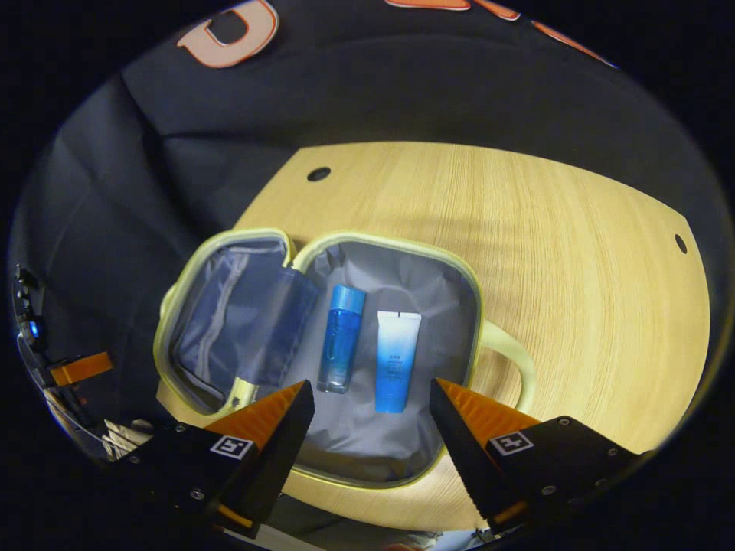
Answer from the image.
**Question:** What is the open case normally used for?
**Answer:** It is normally used for storing and carrying small personal items, such as toiletries.

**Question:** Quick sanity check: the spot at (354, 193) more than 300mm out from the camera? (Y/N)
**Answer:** Y.

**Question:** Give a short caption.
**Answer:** Gripper over an open toiletry case

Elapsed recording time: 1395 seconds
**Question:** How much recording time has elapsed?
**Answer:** The elapsed recording time is 1395 seconds.

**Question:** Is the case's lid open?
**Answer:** Yes, the lid is open.

